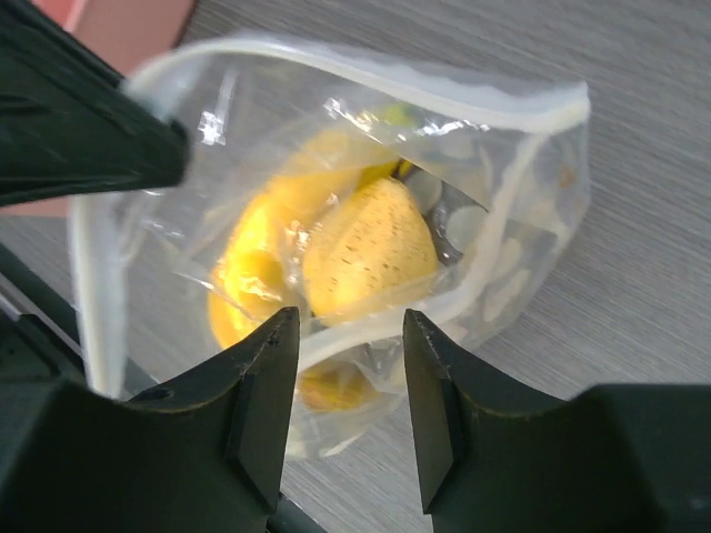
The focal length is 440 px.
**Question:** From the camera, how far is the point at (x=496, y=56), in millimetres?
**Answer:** around 265 mm

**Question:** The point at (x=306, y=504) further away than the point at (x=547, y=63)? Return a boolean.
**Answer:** true

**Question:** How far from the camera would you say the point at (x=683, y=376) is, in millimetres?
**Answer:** around 233 mm

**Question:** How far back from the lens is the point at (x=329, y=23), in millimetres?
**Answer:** around 300 mm

